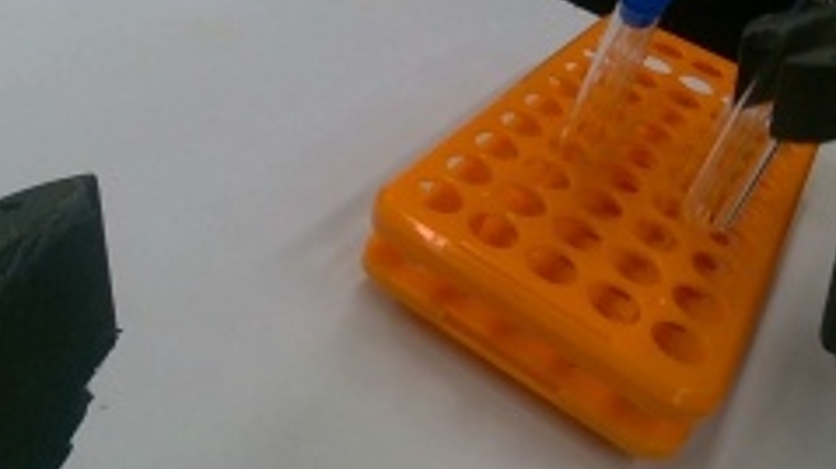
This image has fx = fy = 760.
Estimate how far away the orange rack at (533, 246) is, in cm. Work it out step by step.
Real span ≈ 12.4 cm
Edges: (469, 121), (758, 311)
Apparent span = √((758 − 469)² + (311 − 121)²) = 346 px
Depth = focal length × real span / apparent span = 760 × 12.4 / 346 = 27.2 cm
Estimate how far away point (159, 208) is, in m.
0.300
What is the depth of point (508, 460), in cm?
24.5
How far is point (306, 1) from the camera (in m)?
0.458
